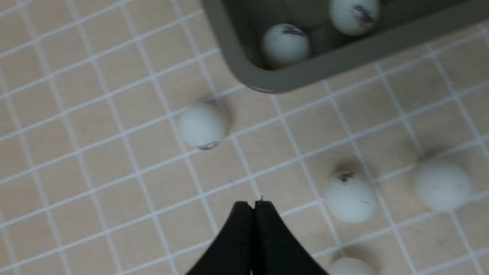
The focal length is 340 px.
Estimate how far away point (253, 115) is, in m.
0.308
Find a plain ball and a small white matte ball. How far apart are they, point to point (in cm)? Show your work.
Plain ball: at (203, 123), depth ≈ 27.4 cm
Small white matte ball: at (285, 47), depth ≈ 27.4 cm
Offset in the image plane ≈ 8.9 cm
Depth offset = 27.4 - 27.4 = 0.0 cm
Distance = sqrt(offset in the image plane^2 + depth offset^2) = sqrt(8.9^2 + 0.0^2) = 8.9 cm
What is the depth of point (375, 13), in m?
0.273
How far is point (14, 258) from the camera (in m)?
0.321
